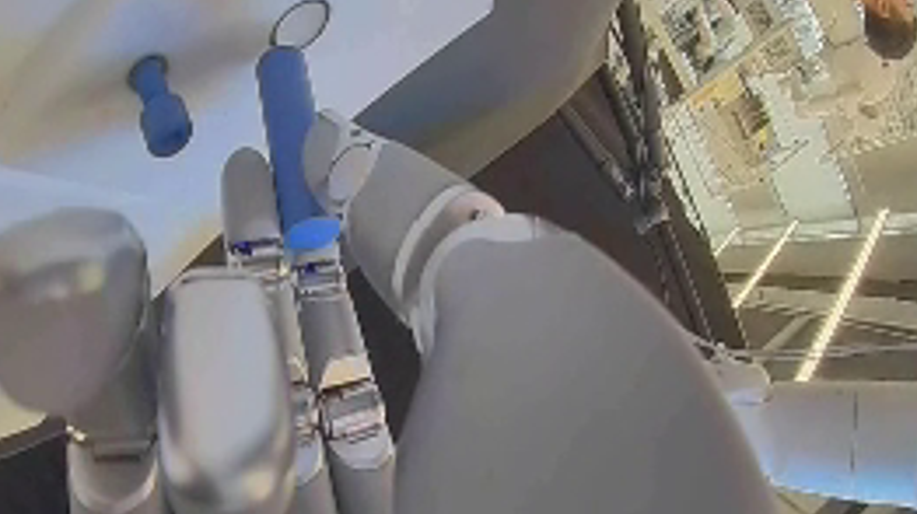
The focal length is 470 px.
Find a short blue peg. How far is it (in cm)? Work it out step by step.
Pixel: (155, 103)
Edge pixels: (147, 59), (174, 156)
Size in pixels = sqrt((174 - 147)^2 + (156 - 59)^2) = 101 px
Actual size ≈ 2.4 cm
Distance = focal length * actual size / size in pixels = 470 * 2.4 / 101 = 11.2 cm
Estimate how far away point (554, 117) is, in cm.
67.8
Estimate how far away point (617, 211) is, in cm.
67.3
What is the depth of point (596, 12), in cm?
35.5
